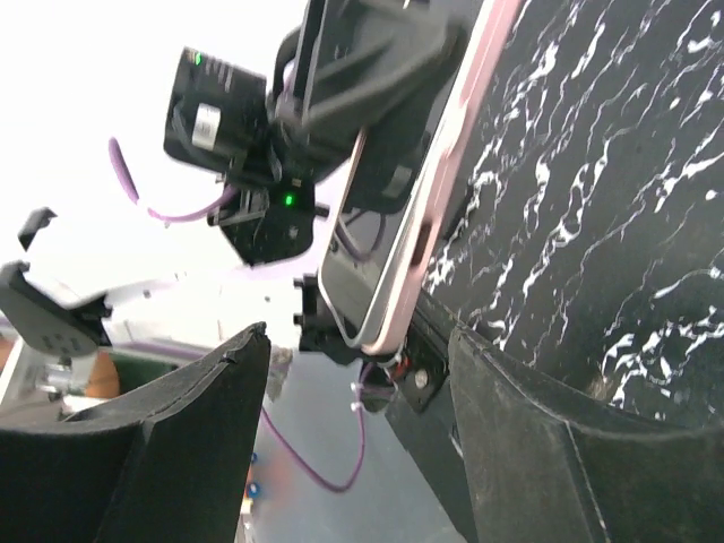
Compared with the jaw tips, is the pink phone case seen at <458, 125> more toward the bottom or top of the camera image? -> top
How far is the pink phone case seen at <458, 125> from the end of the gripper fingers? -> ~0.076 meters
